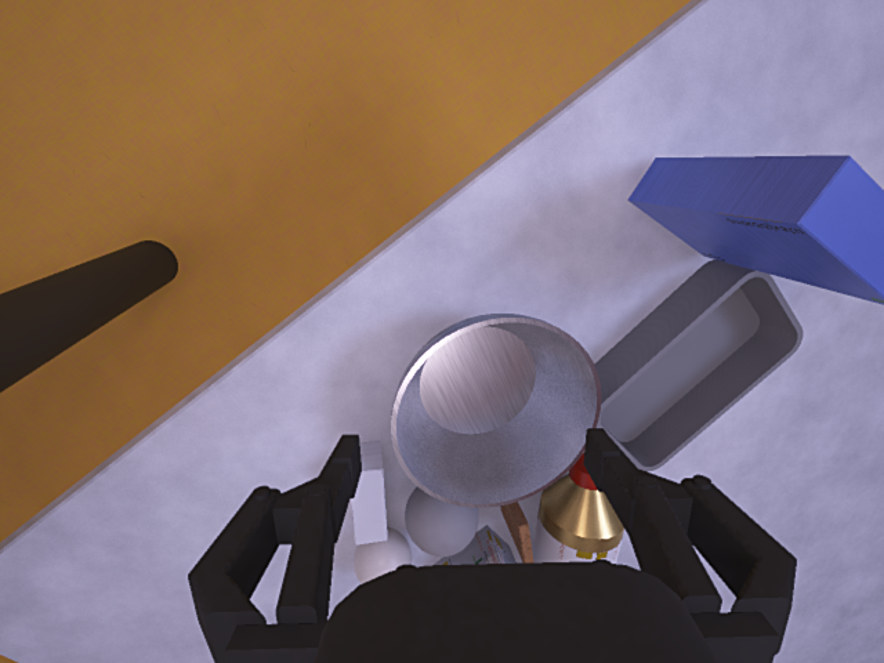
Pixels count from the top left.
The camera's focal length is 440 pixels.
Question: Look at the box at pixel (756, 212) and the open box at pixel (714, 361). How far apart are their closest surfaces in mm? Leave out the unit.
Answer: 6

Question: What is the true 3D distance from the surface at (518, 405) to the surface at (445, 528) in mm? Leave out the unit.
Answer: 105

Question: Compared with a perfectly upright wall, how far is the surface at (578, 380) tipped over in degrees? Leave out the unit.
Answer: 18

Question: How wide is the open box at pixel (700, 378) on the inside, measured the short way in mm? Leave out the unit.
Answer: 79

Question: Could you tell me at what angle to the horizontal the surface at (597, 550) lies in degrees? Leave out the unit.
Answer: 5

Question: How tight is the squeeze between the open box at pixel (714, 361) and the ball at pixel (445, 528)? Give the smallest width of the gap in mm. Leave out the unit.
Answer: 106

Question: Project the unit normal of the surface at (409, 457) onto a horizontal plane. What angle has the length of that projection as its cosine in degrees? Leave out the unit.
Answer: 14

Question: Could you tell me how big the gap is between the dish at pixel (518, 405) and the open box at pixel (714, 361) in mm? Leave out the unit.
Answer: 12

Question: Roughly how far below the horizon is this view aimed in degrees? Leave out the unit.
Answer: 67

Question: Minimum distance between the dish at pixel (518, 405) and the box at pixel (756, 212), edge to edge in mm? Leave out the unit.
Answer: 96

